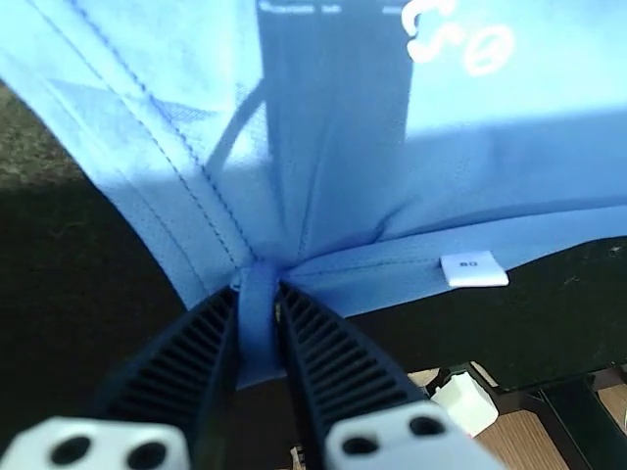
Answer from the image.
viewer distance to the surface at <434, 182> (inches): 5
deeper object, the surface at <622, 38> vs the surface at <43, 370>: surface at <43, 370>
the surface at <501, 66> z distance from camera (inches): 5
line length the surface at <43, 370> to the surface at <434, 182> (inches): 6
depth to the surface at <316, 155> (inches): 5
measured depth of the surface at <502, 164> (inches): 5
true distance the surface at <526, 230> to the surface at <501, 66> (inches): 2
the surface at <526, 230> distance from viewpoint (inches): 5
